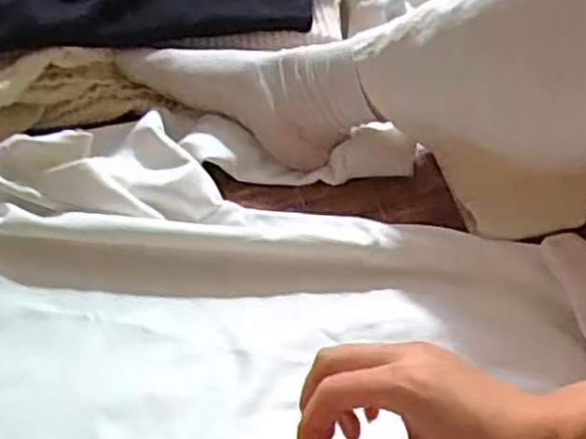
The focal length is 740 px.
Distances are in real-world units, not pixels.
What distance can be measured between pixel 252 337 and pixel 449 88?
0.809 ft

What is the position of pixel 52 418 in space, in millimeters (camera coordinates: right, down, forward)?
(-175, 146, 535)

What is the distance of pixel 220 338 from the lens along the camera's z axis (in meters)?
0.570

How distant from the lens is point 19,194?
648 millimetres

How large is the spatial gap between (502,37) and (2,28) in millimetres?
443

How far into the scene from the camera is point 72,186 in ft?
2.089

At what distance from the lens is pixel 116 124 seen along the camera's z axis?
2.393 ft

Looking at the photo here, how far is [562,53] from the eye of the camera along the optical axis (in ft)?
1.674

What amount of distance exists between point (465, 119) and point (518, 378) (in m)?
0.207

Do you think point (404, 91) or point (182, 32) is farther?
point (182, 32)

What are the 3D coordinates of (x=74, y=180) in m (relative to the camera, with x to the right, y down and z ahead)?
(-0.185, -0.032, 0.635)

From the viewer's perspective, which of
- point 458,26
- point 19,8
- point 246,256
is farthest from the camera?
point 19,8

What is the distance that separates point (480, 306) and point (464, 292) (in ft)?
0.056

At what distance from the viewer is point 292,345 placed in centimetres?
55.8

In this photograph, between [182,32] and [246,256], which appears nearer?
[246,256]

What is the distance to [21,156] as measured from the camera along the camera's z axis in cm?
65.1

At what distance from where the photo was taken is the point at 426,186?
667 millimetres

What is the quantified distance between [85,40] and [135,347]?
0.305 meters

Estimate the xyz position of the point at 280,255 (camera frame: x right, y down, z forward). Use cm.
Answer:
(-1.0, 3.0, 60.6)

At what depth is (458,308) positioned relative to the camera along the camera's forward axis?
1.862 ft

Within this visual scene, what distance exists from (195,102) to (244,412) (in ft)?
1.069

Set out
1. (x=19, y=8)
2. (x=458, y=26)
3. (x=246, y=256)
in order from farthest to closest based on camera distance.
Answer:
1. (x=19, y=8)
2. (x=246, y=256)
3. (x=458, y=26)
